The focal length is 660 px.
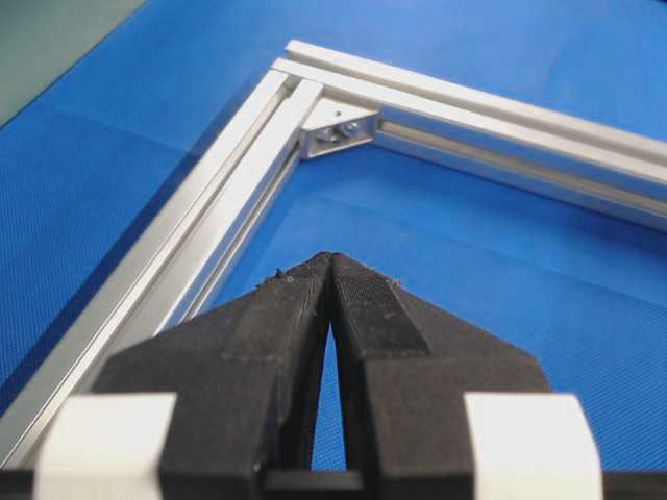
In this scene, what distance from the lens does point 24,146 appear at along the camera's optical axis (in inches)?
11.99

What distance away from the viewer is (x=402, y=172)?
31.0 cm

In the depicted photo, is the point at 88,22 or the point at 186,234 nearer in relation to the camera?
the point at 186,234

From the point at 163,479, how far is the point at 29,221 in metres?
0.242

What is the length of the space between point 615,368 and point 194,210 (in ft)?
0.558

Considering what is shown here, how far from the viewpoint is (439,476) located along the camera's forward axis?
0.061 metres

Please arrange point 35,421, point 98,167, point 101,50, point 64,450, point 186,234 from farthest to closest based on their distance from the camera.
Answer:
point 101,50 > point 98,167 > point 186,234 > point 35,421 > point 64,450

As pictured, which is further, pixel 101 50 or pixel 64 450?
pixel 101 50

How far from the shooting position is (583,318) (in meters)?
0.263

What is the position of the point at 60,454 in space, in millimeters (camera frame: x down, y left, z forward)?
(20, 25, 63)

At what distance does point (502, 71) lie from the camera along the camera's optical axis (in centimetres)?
37.2

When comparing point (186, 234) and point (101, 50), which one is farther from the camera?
point (101, 50)

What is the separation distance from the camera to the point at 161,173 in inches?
11.76

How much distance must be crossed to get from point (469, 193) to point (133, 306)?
16.0cm

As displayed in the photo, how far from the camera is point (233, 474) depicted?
0.198 ft

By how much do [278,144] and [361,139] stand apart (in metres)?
0.050

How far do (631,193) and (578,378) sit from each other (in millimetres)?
96

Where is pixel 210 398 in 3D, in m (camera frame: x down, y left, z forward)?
(0.016, 0.012, 0.070)

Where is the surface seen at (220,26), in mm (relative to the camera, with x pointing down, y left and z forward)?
(-126, 58, 381)

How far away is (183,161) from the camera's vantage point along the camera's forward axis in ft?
0.999

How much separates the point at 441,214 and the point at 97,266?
0.483 ft

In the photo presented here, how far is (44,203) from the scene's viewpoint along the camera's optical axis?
28.2 cm

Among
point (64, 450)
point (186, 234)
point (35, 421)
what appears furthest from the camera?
point (186, 234)
